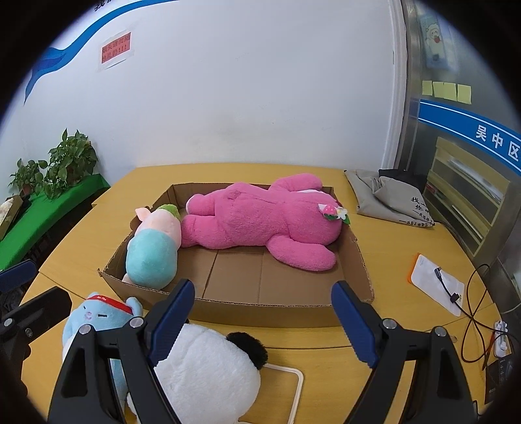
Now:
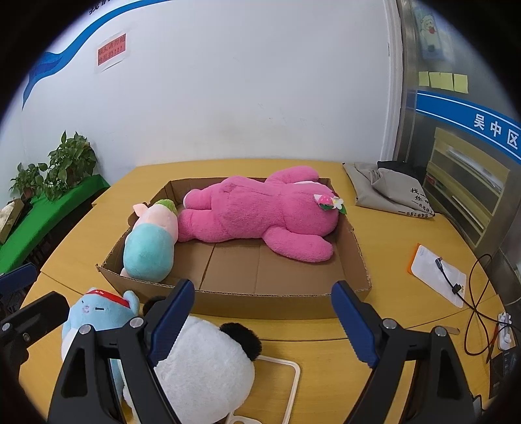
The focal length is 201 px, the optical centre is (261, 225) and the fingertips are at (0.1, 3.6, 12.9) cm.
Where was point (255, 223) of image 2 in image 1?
[258, 231]
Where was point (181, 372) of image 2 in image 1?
[190, 383]
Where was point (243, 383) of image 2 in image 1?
[249, 392]
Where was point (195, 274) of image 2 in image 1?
[198, 281]
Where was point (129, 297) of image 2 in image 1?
[132, 303]
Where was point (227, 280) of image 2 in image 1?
[231, 288]
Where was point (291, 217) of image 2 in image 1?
[295, 225]
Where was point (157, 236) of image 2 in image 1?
[161, 243]
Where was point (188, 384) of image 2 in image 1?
[197, 395]
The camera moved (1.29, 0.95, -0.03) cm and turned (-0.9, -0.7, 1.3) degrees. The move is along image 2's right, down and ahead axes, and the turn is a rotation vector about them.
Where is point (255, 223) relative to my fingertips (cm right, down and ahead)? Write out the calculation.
Same point in image 1: (258, 231)
Lens distortion: small
Without the rotation = (258, 231) rotated by (0.9, 0.7, -1.3) degrees = (261, 228)
Shift in x = 261 - 255 = 6 px, too small to triangulate
Depth by eye ≈ 38.9 cm
Right of the camera = (x - centre x) · depth / focal length = (255 - 261) · 38.9 / 201 = -1.2 cm
Down from the camera = (y - centre y) · depth / focal length = (223 - 225) · 38.9 / 201 = -0.4 cm
Offset = (right, down, depth) - fingertips = (-1.2, -0.4, 38.9) - (0.1, 3.6, 12.9) = (-1.3, -4.0, 26.0) cm
Between the fingers? no
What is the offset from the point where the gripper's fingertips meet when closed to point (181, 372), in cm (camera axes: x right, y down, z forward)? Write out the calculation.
Same point in image 1: (190, 383)
Lens distortion: too large to triangulate
Depth by eye ≈ 13.9 cm
Right of the camera ≈ -7.4 cm
Down from the camera ≈ 13.7 cm
Offset = (right, down, depth) - fingertips = (-7.4, 13.7, 13.9) - (0.1, 3.6, 12.9) = (-7.5, 10.1, 1.0) cm
Between the fingers? no
